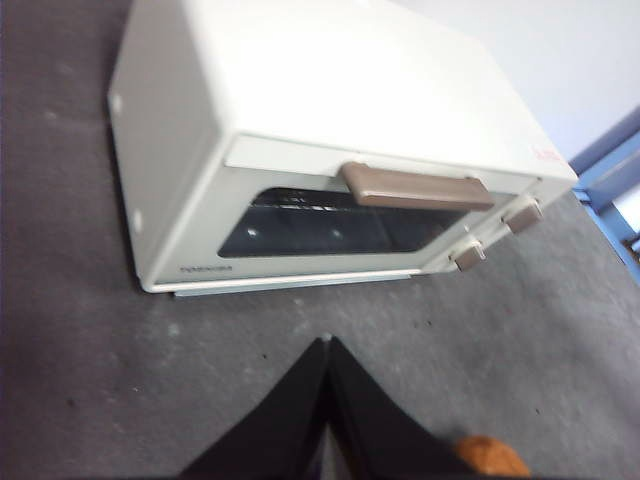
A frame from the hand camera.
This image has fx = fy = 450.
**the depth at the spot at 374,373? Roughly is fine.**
approximately 44 cm

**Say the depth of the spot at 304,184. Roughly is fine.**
approximately 29 cm

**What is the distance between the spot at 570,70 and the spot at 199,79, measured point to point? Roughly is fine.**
approximately 84 cm

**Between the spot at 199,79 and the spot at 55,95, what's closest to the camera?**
the spot at 199,79

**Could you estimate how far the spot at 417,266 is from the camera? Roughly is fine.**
approximately 50 cm

